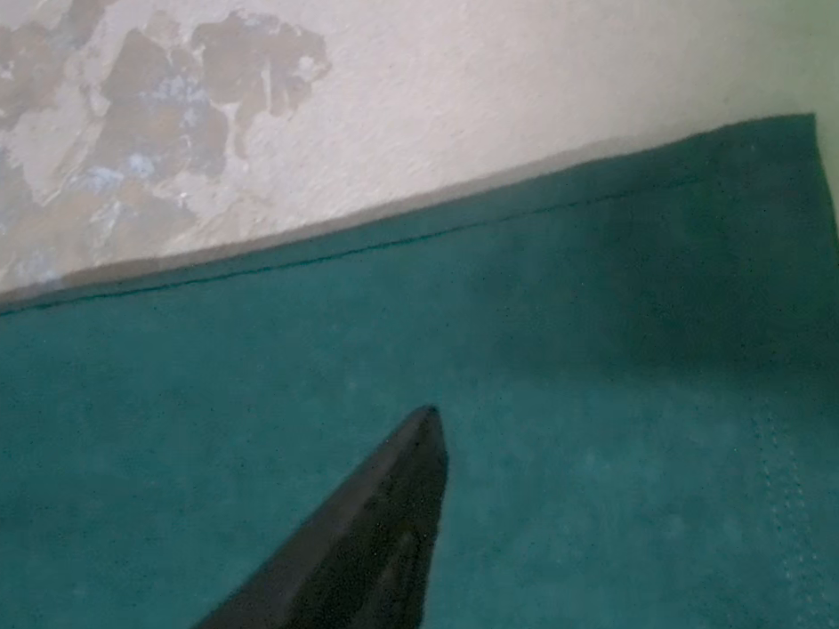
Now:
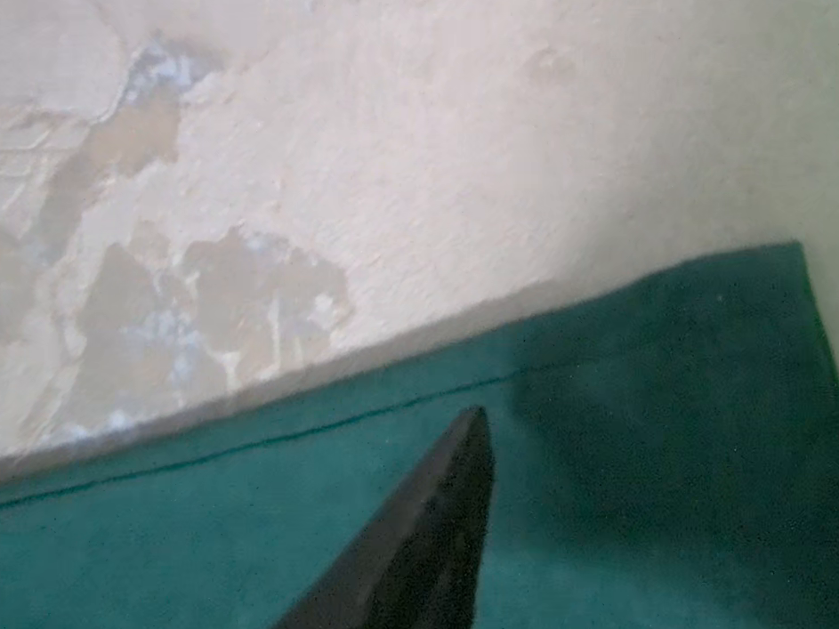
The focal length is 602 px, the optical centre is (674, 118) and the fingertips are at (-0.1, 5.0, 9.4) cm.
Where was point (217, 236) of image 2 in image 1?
[219, 18]
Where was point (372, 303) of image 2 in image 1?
[345, 60]
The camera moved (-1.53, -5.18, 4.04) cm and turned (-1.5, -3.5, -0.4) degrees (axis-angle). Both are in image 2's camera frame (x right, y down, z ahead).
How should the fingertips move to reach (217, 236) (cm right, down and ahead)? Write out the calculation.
Match in image 1: (219, 18)
Lens distortion: small
With the camera's turn undone = (219, 18) rotated by (1.5, 3.5, 0.4) degrees = (273, 3)
Parallax in y = 3 − 236 = -233 px
Pixels from centre = 3 − 118 = -115 px
Depth = (focal length × move down − pixels from centre × move ahead) / parallax = (602 × (-5.18) − (-115) × 4.04) / (-233) = (-3118.36 − (-464.6)) / (-233) = -2653.76 / (-233) = 11.4 cm
Right of the camera = (x − centre x) × depth / focal length = (217 − 674) × 11.4 / 602 = -8.7 cm
Down from the camera = (y − centre y) × depth / focal length = (236 − 118) × 11.4 / 602 = 2.2 cm
From the fingertips = (right, down, depth) − fingertips = (-8.7, 2.2, 11.4) − (-0.1, 5.0, 9.4) = (-8.6, -2.8, 2.0) cm
If I closed now, would that point be between the fingertips? no
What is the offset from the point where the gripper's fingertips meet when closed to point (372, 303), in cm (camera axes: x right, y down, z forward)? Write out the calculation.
Match in image 1: (345, 60)
Lens distortion: small
With the camera's turn undone = (345, 60) rotated by (1.5, 3.5, 0.4) degrees = (391, 44)
Parallax in y = 44 − 303 = -259 px
Pixels from centre = 44 − 118 = -74 px
Depth = (focal length × move down − pixels from centre × move ahead) / parallax = (602 × (-5.18) − (-74) × 4.04) / (-259) = (-3118.36 − (-298.96)) / (-259) = -2819.4 / (-259) = 10.9 cm
Right of the camera ≈ -5.5 cm
Down from the camera ≈ 3.1 cm
From the fingertips = (right, down, depth) − fingertips = (-5.5, 3.1, 10.9) − (-0.1, 5.0, 9.4) = (-5.4, -1.9, 1.5) cm
If I closed now, would that point be between the fingertips? no
